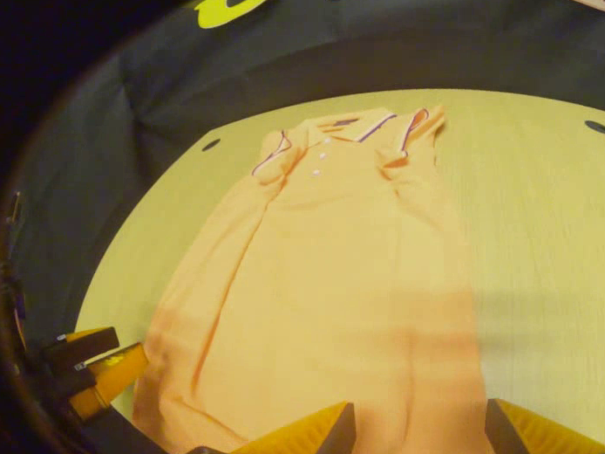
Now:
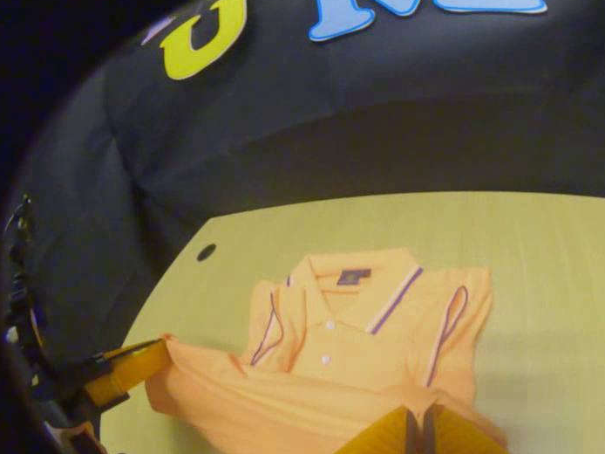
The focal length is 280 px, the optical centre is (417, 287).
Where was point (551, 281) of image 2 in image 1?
[489, 121]
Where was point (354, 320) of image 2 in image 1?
[345, 136]
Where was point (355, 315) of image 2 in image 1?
[346, 134]
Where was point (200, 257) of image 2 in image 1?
[205, 149]
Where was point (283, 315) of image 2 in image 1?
[291, 139]
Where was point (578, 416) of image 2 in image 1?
[515, 171]
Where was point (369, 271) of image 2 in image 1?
[356, 119]
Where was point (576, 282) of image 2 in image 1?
[508, 123]
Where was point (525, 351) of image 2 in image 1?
[469, 143]
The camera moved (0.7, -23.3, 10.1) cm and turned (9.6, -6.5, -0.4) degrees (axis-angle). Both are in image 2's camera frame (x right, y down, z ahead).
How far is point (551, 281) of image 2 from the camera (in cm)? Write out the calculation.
Same point in image 1: (489, 121)
Lens distortion: too large to triangulate
Depth by eye ≈ 30.3 cm
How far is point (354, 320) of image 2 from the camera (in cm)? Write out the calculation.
Same point in image 1: (345, 136)
Lens distortion: too large to triangulate
Depth by eye ≈ 30.4 cm
